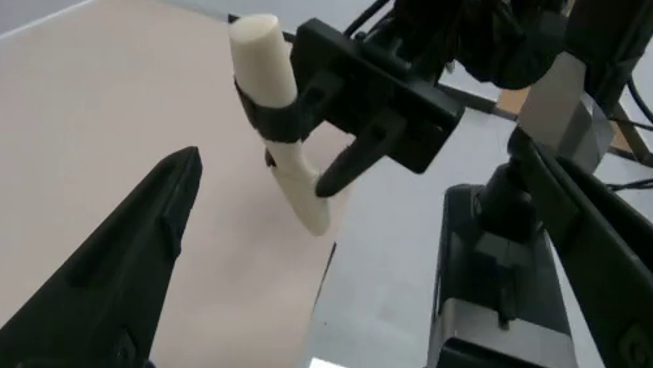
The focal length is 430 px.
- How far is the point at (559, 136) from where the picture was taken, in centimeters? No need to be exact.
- approximately 39 cm
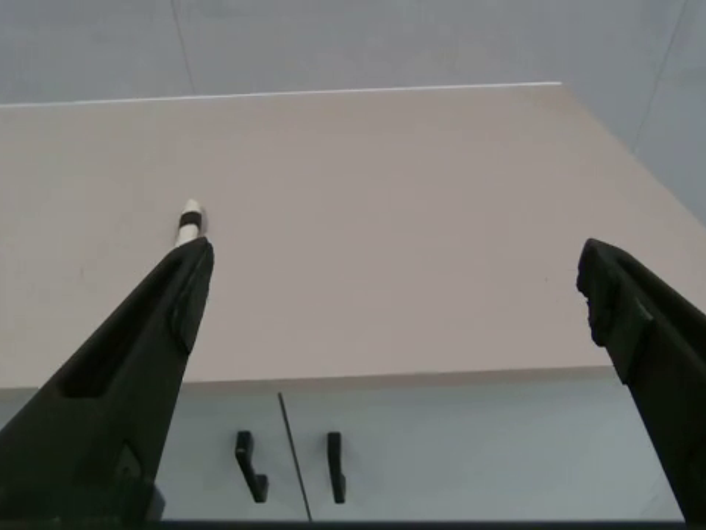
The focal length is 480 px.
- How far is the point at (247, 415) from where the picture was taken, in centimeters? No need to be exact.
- approximately 43 cm
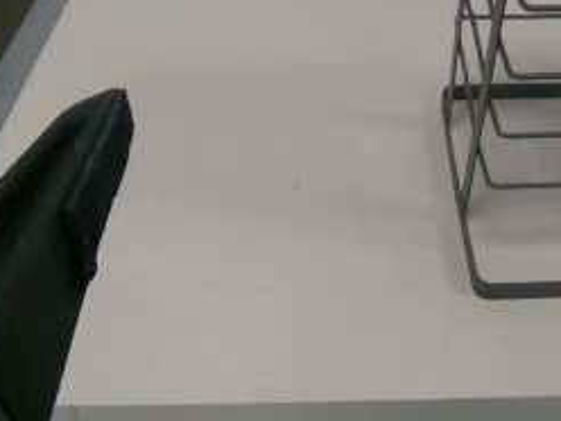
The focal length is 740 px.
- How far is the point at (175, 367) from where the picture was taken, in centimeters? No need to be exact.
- approximately 33 cm
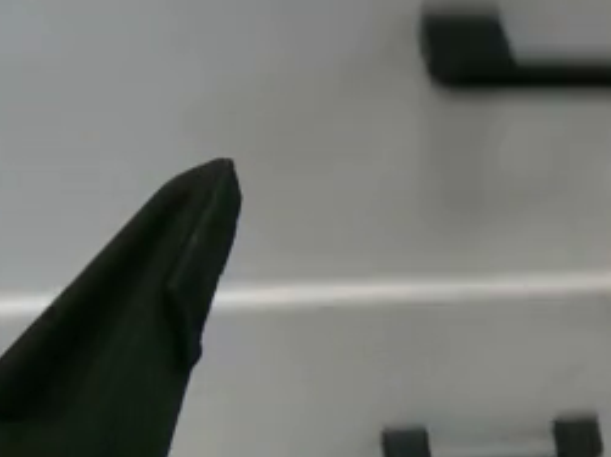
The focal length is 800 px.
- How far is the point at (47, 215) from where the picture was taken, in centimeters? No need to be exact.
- approximately 25 cm
